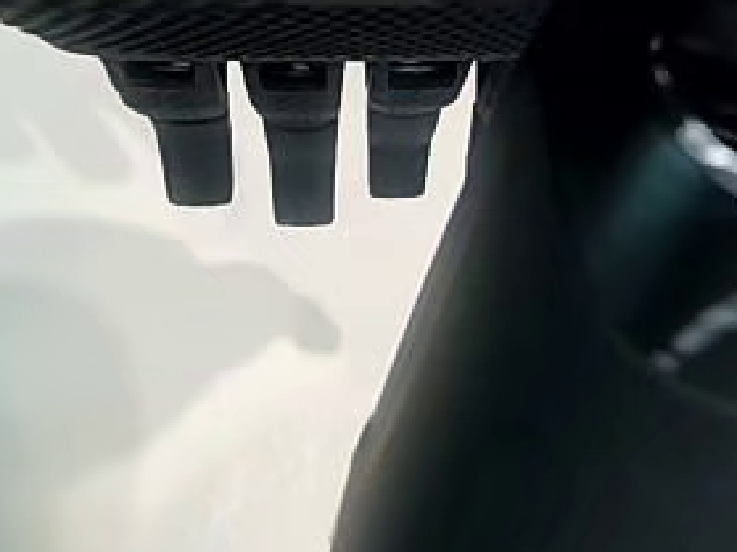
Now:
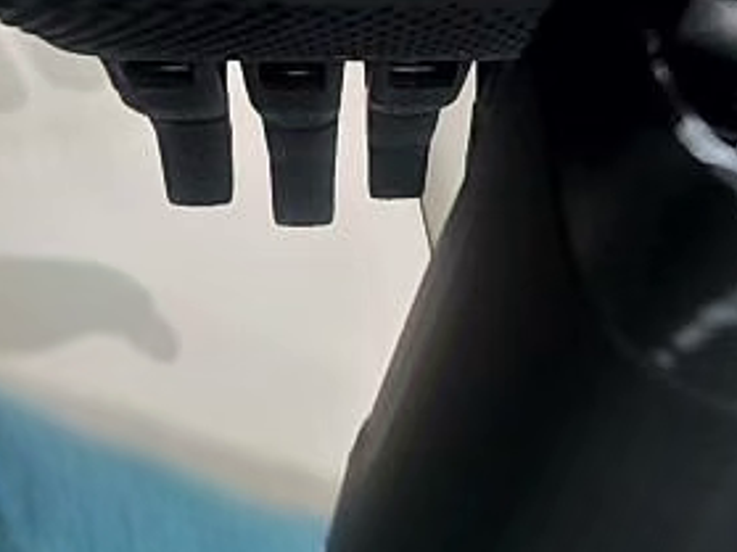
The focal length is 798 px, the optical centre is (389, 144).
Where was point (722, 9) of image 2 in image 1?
moved
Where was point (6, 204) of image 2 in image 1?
hidden
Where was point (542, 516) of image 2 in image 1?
on the gripper
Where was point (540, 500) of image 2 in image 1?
on the gripper
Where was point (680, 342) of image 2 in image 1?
on the gripper
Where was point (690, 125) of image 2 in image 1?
on the gripper
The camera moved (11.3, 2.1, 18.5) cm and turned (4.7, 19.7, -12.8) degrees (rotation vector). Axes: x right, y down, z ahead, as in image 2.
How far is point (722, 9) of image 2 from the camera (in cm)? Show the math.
In image 1: it moved, so can't triangulate
Depth by eye ~ 6.6 cm
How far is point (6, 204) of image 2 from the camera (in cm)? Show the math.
In image 1: hidden, so can't triangulate
Depth by eye ~ 22.2 cm
